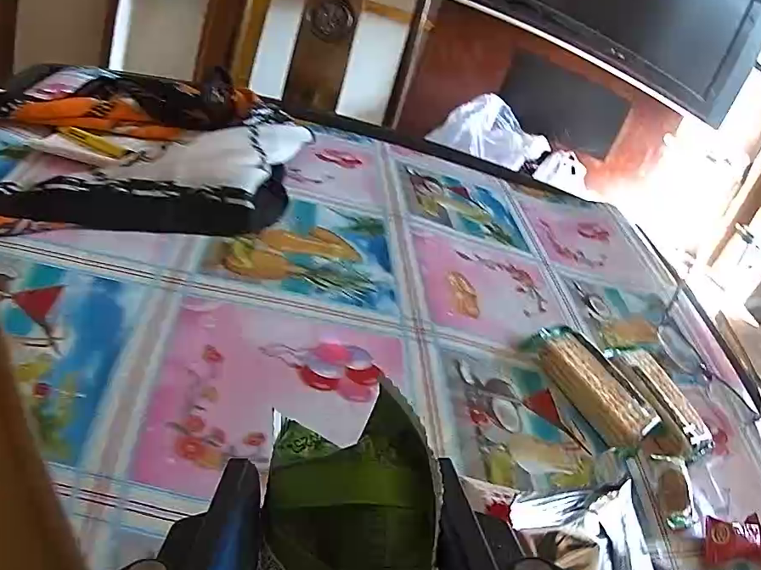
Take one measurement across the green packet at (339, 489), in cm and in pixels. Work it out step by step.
True size ≈ 3.6 cm
Edges: (265, 492), (434, 487)
Apparent size = √((434 − 265)² + (492 − 487)²) = 169 px
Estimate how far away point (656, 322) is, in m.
0.427
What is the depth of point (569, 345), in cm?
32.9
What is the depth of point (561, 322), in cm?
38.6
